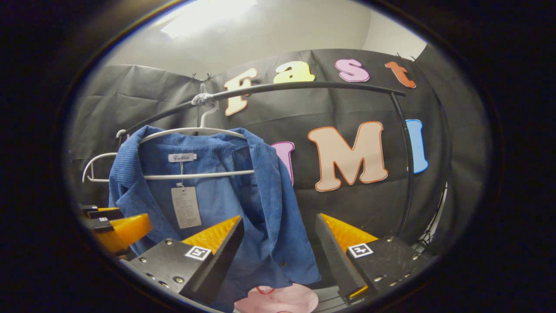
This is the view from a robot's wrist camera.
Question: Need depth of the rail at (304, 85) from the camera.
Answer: 24.0 centimeters

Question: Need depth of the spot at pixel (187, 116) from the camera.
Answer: 71.3 centimeters

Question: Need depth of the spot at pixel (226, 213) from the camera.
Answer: 23.6 centimeters

